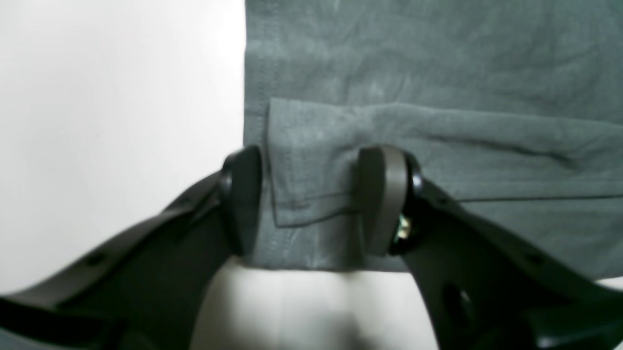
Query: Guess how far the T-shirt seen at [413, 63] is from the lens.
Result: 140 millimeters
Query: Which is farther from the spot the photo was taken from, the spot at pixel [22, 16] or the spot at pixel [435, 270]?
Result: the spot at pixel [22, 16]
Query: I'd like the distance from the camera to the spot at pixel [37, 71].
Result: 136 millimeters
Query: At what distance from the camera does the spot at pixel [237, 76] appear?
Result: 138 millimeters
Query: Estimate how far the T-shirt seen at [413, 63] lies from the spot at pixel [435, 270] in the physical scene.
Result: 108 millimeters
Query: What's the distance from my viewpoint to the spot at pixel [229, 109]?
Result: 139 millimeters
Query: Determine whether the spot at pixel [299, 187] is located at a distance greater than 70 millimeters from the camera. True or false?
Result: true
